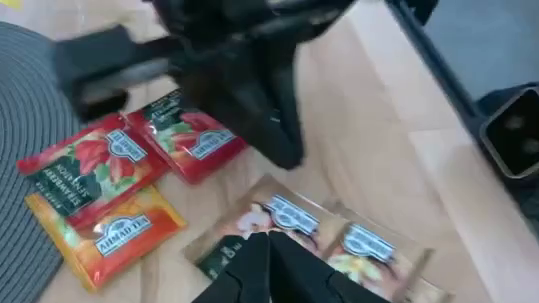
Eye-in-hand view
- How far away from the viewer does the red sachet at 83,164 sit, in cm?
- 21 cm.
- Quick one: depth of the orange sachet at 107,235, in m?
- 0.19 m.
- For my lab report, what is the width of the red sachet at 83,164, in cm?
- 7 cm.
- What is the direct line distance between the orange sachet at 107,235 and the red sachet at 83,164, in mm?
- 53 mm.
